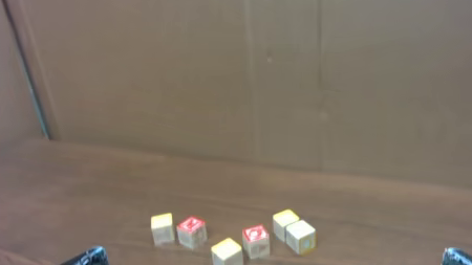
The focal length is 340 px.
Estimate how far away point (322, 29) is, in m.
0.60
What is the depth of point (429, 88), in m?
0.57
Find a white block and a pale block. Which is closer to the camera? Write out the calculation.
White block: at (161, 221), depth ≈ 50.8 cm
Pale block: at (226, 251), depth ≈ 43.7 cm
Comparison: 43.7 < 50.8
Answer: pale block
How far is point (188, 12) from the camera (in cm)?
68.8
